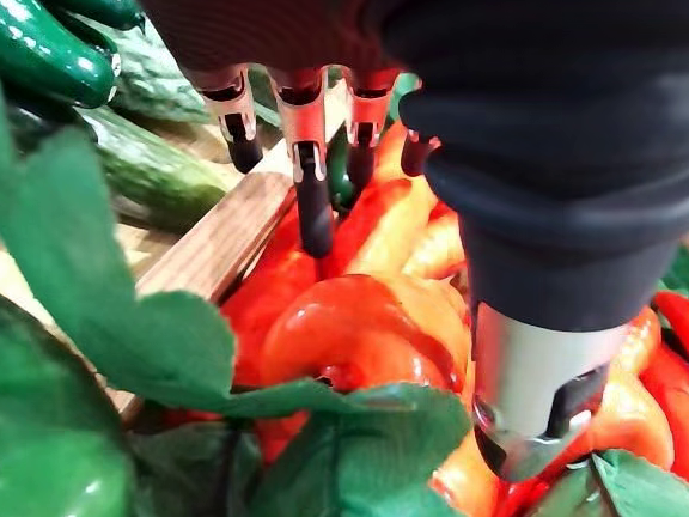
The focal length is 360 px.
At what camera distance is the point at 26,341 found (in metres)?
0.07

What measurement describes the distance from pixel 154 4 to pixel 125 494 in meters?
0.09

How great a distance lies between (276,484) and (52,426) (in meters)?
0.04

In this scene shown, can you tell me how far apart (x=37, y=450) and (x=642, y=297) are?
10.7cm

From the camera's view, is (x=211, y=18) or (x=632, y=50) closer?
(x=632, y=50)

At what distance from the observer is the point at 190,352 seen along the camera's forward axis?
0.276 feet

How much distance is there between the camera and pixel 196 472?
80 mm

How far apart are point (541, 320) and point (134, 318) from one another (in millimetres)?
84

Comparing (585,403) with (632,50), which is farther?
(585,403)

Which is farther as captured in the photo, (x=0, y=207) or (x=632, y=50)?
(x=0, y=207)

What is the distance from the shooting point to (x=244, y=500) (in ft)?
0.27

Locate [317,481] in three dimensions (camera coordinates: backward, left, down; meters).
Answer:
(-0.075, 0.006, 0.047)

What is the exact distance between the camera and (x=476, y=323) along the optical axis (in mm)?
78

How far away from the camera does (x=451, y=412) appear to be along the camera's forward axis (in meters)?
0.08

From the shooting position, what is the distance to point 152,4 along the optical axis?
7.0 centimetres

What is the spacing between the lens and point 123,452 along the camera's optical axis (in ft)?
0.23

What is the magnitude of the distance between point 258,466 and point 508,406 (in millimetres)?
61

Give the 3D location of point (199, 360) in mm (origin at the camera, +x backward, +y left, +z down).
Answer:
(-85, 34, 24)

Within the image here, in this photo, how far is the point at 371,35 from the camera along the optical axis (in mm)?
64

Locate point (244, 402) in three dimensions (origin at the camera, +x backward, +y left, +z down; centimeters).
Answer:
(-8.7, 2.4, 3.5)

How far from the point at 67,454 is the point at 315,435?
0.05 meters
